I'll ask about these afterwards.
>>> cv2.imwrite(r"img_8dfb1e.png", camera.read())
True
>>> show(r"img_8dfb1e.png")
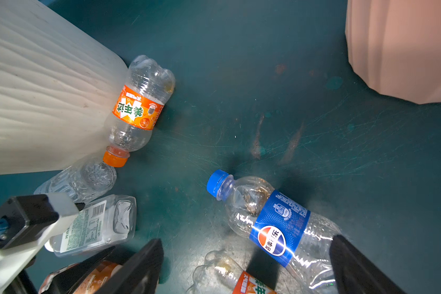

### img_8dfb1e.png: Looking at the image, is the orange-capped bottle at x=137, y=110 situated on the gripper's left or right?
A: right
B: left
B: left

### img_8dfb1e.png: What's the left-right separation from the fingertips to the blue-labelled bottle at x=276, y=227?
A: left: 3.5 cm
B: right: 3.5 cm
B: right: 3.5 cm

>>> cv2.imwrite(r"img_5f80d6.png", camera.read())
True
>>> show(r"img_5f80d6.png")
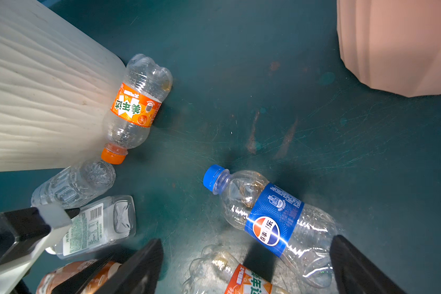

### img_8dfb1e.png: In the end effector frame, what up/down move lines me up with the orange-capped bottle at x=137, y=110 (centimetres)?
up: 1.8 cm

